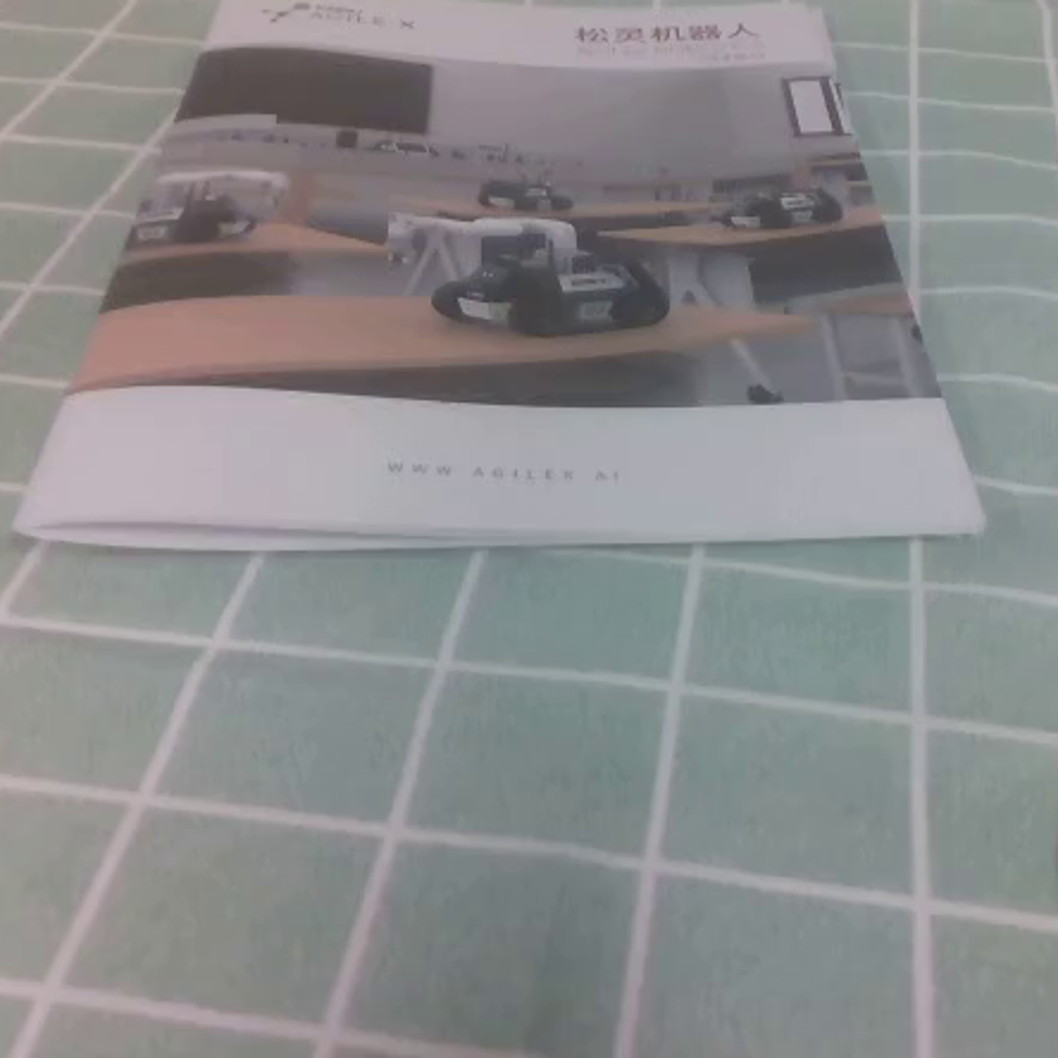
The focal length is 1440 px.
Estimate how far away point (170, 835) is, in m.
0.257
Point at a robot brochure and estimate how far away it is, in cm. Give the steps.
Position in the image: (480, 272)
Edge pixels: (117, 266), (899, 266)
Size in the image = 899 − 117 = 782 px
Physical size ≈ 20.8 cm
Depth = focal length × physical size / size in the image = 1440 × 20.8 / 782 = 38.3 cm
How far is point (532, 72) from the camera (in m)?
0.478
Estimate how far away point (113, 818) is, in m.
0.260
